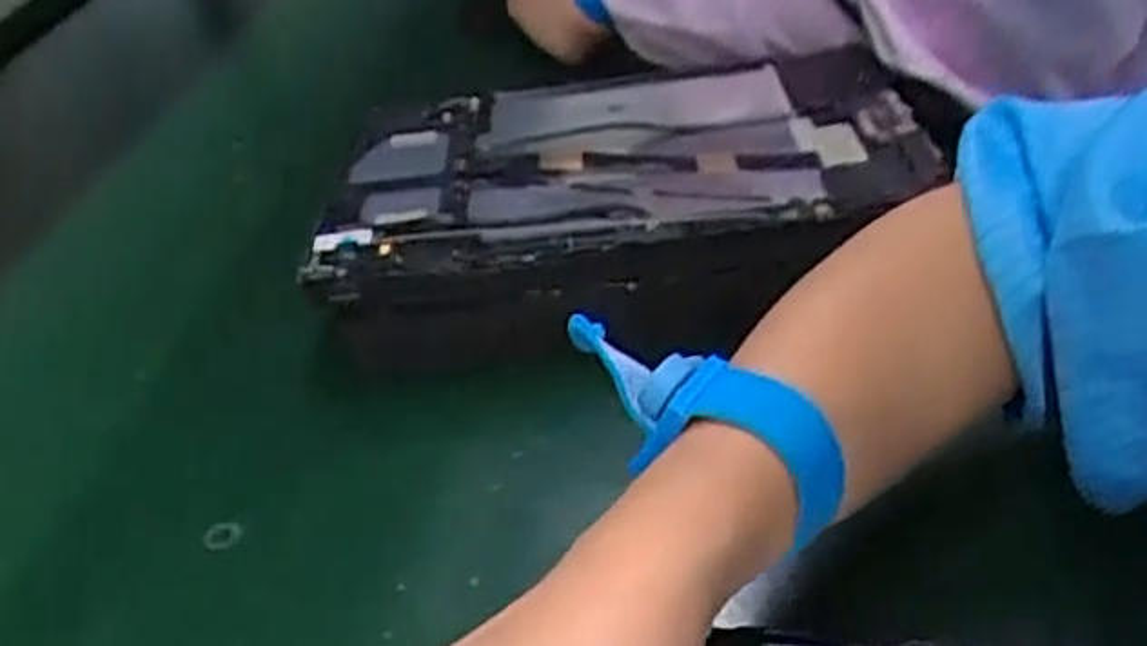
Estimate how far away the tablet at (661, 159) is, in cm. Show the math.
Edges: (313, 232), (945, 155)
True span ≈ 26.2 cm
Span in the image = √((945 - 313)² + (232 - 155)²) = 637 px
Focal length ≈ 1100 px
Depth = focal length × true span / span in the image = 1100 × 26.2 / 637 = 45.2 cm
